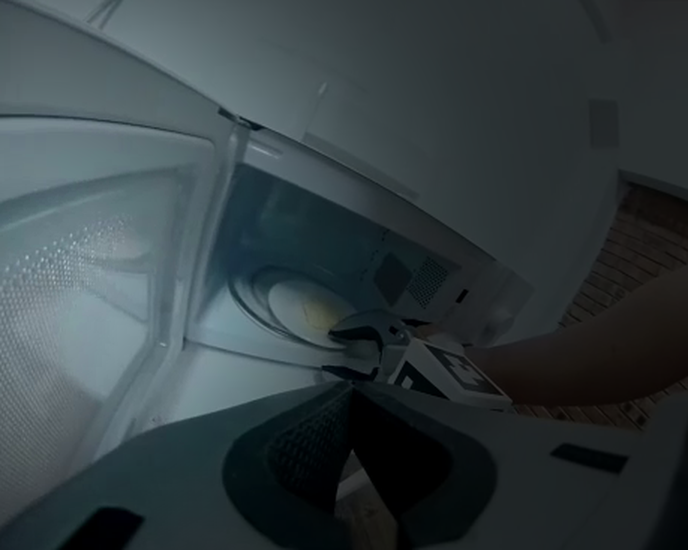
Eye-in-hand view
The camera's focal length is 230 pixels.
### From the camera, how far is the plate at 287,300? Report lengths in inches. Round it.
Roughly 13 inches

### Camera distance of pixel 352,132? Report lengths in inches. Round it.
Roughly 17 inches

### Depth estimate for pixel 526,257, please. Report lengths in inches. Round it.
Roughly 31 inches

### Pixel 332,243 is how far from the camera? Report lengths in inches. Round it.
Roughly 19 inches

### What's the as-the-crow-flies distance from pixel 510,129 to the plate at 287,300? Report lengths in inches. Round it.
Roughly 31 inches

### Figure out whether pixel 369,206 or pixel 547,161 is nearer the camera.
Pixel 369,206

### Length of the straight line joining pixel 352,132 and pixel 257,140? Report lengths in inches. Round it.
Roughly 14 inches

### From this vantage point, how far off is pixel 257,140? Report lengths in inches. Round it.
Roughly 6 inches

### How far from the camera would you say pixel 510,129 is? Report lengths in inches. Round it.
Roughly 21 inches

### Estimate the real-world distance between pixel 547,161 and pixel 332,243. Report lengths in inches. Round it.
Roughly 34 inches

